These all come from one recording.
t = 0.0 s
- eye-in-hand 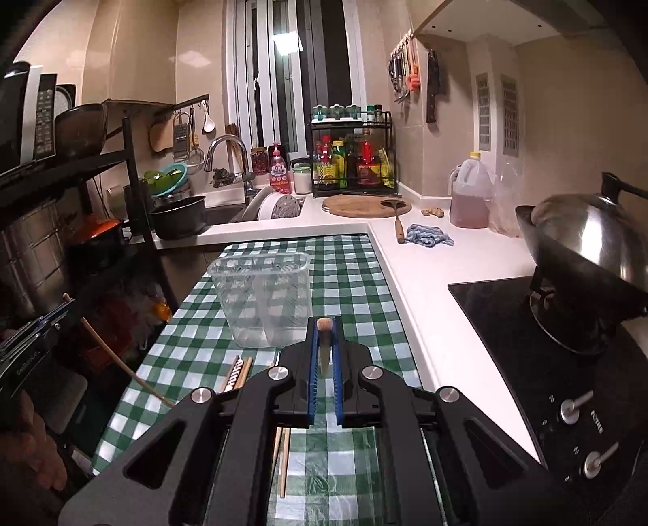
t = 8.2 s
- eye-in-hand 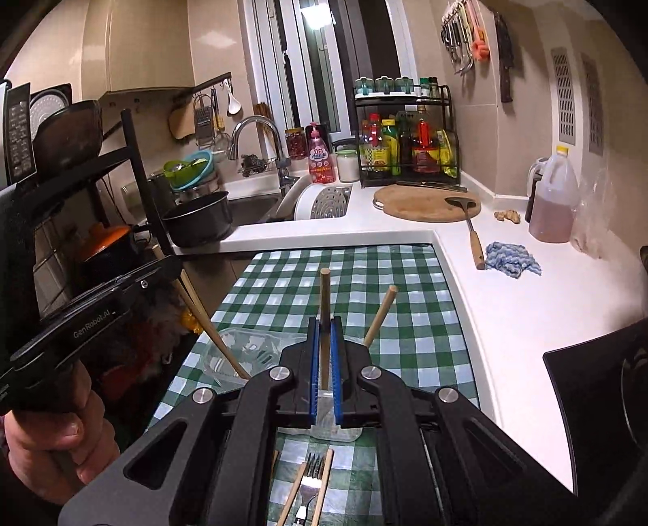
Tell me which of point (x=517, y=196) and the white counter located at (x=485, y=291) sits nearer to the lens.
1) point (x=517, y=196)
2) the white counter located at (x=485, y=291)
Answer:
2)
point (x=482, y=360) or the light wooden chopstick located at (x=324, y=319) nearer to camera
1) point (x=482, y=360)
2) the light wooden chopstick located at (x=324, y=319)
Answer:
2)
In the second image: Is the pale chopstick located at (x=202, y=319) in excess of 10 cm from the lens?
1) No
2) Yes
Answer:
2)
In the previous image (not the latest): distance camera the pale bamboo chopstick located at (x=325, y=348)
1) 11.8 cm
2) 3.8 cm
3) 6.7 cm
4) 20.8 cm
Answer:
1)
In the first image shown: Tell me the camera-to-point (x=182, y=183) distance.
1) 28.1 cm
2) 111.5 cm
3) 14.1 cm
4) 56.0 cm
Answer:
2)
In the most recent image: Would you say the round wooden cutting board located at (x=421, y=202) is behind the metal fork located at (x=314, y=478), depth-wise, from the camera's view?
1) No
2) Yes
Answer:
2)
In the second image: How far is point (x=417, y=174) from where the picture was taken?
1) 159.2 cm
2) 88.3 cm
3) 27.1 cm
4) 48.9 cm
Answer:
2)
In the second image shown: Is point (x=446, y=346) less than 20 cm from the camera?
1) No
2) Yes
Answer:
1)
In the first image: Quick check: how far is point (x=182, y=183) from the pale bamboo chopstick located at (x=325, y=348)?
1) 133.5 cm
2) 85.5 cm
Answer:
1)
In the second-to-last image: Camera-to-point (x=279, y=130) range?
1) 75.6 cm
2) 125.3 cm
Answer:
2)
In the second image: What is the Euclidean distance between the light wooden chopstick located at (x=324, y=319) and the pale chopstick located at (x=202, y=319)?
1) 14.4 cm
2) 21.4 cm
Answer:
1)
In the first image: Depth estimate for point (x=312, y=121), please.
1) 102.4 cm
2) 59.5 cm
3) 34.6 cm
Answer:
1)
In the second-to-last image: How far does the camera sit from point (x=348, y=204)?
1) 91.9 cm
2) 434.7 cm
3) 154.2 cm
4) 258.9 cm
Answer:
1)
